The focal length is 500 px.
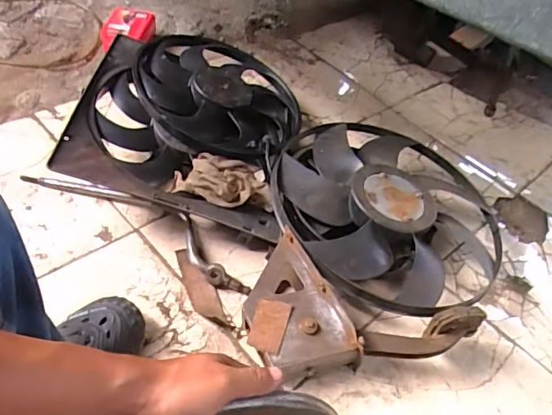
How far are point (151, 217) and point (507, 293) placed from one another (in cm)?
68.4

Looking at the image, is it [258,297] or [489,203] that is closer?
[258,297]

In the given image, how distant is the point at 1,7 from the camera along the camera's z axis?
45.58 inches

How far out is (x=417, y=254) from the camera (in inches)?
35.49

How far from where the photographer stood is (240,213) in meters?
0.893

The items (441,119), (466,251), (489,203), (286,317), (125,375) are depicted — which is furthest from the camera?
(441,119)

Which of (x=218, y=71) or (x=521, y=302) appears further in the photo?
(x=218, y=71)

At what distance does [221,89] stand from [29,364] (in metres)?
0.747

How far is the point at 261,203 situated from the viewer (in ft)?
2.960

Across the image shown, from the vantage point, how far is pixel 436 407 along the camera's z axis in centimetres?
77.9

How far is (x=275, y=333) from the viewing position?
2.449 feet

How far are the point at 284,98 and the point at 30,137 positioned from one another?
1.699ft

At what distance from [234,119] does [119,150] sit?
0.227 metres

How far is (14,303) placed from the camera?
423 millimetres

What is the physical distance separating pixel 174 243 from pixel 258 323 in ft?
0.708

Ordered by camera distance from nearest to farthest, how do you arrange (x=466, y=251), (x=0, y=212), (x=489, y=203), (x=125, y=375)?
(x=125, y=375) → (x=0, y=212) → (x=466, y=251) → (x=489, y=203)

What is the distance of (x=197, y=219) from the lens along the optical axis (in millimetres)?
904

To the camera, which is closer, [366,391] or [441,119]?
[366,391]

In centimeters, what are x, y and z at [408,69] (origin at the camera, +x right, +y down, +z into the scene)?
(35.7, -37.2, 134.1)

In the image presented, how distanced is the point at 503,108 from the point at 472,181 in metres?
0.313

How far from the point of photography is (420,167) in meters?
1.144

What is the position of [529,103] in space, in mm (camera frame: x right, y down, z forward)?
(693, -284, 1363)

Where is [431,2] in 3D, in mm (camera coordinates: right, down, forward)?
(185, -243, 592)
